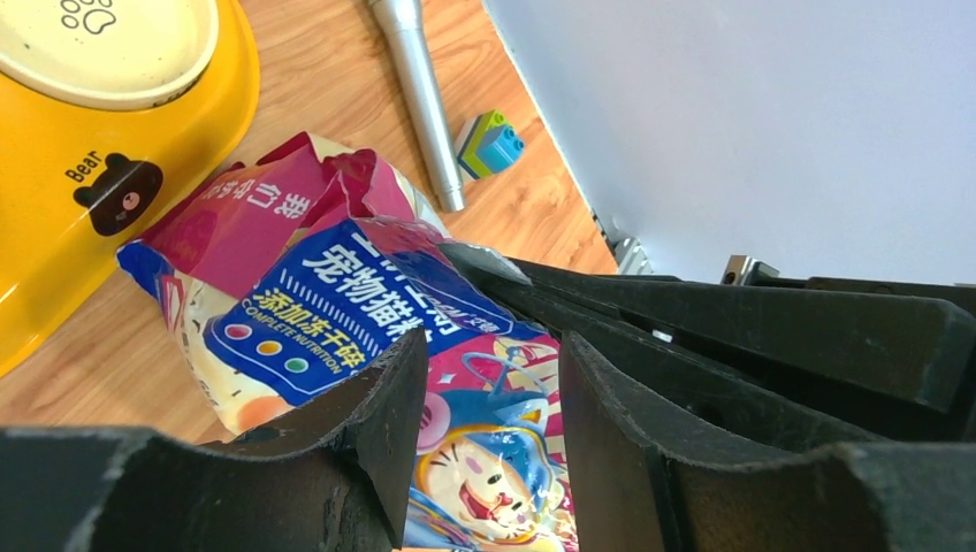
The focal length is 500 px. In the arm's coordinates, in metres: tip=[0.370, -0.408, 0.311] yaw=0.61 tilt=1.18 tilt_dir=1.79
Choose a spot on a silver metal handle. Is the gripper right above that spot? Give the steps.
Silver metal handle: pixel (418, 91)
Going straight down, the gripper lands at: (308, 341)
Gap right in the image ≈ 0.143 m
Gap up in the image ≈ 0.237 m
Image right, in the arm's axes = (cos(yaw), sin(yaw)) = (cos(0.61), sin(0.61)) = (0.820, 0.573)
Image up, in the arm's axes = (-sin(yaw), cos(yaw)) = (-0.573, 0.820)
Move = gap right × image right + gap up × image up = 0.143 × (0.820, 0.573) + 0.237 × (-0.573, 0.820) = (-0.019, 0.276) m
New position = tip + move = (0.370, -0.408) + (-0.019, 0.276) = (0.351, -0.132) m
Length of the move = √((-0.019)² + 0.276²) = 0.277 m
Lined up (within 0.02 m)? 0.277 ≥ 0.02, so no
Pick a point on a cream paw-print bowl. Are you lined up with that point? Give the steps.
Cream paw-print bowl: pixel (109, 54)
Going straight down, the gripper lands at: (308, 341)
Gap right in the image ≈ -0.084 m
Gap up in the image ≈ 0.171 m
Image right, in the arm's axes = (cos(yaw), sin(yaw)) = (cos(0.61), sin(0.61)) = (0.820, 0.573)
Image up, in the arm's axes = (-sin(yaw), cos(yaw)) = (-0.573, 0.820)
Move = gap right × image right + gap up × image up = -0.084 × (0.820, 0.573) + 0.171 × (-0.573, 0.820) = (-0.167, 0.092) m
New position = tip + move = (0.370, -0.408) + (-0.167, 0.092) = (0.203, -0.316) m
Length of the move = √((-0.167)² + 0.092²) = 0.191 m
Lined up (within 0.02 m)? 0.191 ≥ 0.02, so no
